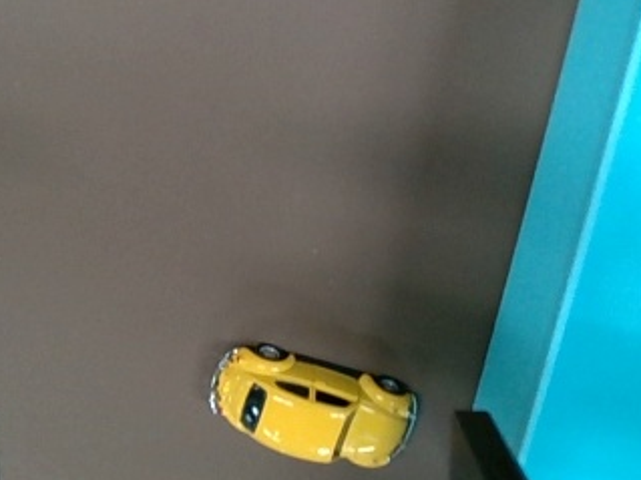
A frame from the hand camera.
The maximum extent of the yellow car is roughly 11.0cm.
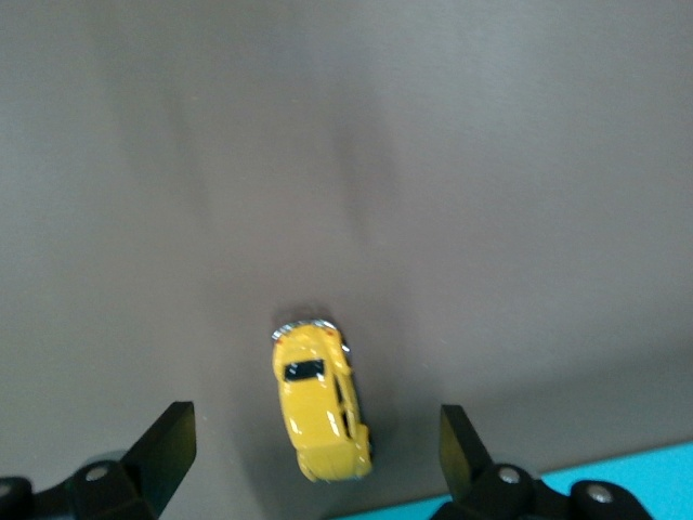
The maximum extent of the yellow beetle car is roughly 10.4cm.
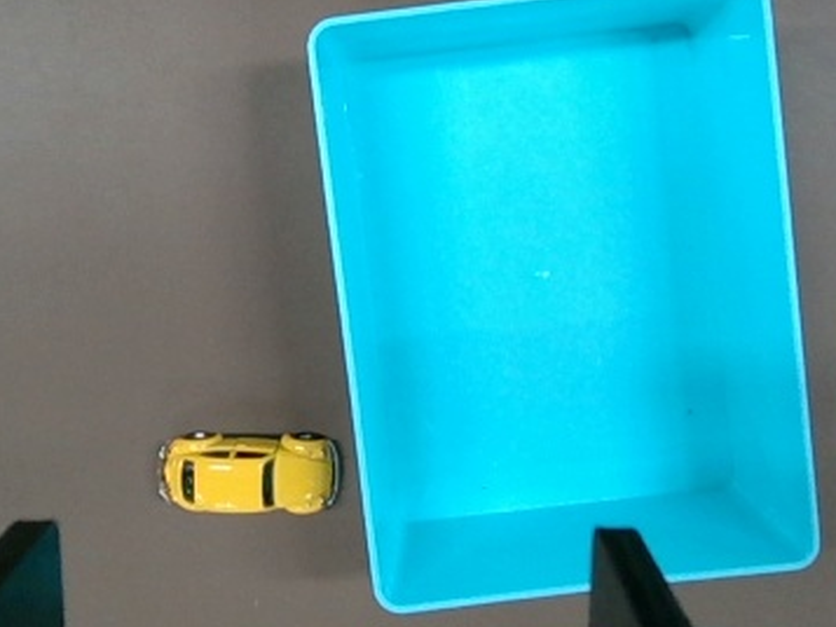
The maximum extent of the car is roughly 11.3cm.
